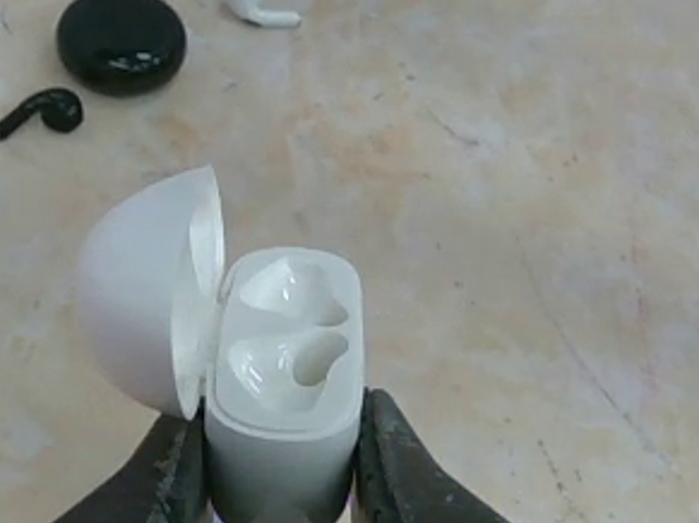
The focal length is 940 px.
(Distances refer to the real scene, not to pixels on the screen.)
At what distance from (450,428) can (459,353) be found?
0.03m

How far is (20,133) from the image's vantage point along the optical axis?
33.3 cm

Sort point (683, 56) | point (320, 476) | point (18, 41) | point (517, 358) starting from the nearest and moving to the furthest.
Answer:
1. point (320, 476)
2. point (517, 358)
3. point (18, 41)
4. point (683, 56)

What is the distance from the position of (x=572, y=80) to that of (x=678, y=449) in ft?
0.58

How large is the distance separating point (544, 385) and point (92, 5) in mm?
217

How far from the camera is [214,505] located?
122 mm

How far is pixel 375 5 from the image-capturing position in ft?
1.39

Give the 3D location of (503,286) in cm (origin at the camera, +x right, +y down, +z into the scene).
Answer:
(5.5, 0.9, 34.5)

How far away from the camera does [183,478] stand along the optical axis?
0.342 feet

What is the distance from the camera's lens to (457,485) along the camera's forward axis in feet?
0.34

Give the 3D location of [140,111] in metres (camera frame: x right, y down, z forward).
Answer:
(-0.079, -0.057, 0.353)

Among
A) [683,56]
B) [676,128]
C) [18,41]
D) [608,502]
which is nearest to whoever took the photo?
[608,502]

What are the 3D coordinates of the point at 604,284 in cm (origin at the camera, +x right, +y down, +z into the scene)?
(9.4, 0.9, 35.8)

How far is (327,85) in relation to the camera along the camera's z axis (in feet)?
1.27

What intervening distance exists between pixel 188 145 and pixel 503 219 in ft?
0.40

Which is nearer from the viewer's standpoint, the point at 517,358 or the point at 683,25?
the point at 517,358

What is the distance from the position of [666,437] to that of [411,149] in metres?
0.14

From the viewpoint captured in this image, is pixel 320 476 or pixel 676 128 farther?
pixel 676 128

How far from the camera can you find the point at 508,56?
1.392 feet

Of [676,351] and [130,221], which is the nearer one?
[130,221]

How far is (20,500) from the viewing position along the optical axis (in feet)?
0.84

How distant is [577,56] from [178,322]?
360mm

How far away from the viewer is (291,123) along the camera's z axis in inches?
14.49
